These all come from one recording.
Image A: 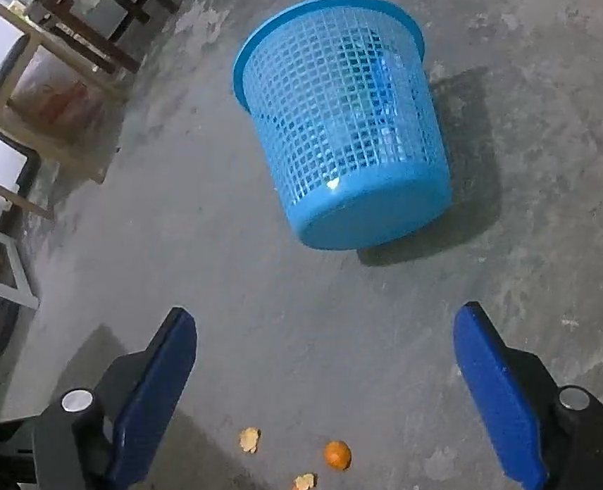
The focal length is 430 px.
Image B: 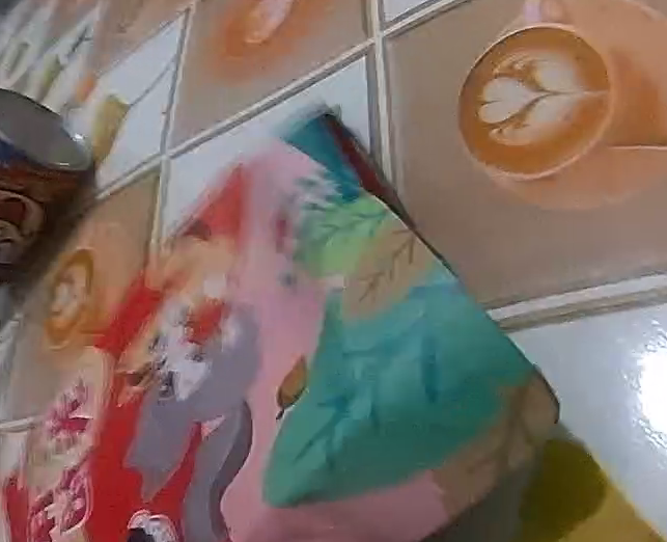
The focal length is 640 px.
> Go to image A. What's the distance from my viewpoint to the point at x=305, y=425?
49.8 cm
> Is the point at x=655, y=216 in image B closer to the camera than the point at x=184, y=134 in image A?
yes
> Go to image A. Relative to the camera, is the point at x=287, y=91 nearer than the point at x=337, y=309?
yes
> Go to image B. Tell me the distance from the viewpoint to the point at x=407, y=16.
18.5 cm
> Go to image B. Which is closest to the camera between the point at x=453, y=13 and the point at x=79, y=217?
the point at x=453, y=13
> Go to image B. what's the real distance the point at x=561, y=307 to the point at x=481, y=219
3.0 cm
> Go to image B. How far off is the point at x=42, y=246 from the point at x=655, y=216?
26.9 cm
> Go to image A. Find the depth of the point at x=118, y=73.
130.6 cm
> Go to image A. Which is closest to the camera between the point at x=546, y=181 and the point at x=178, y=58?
the point at x=546, y=181
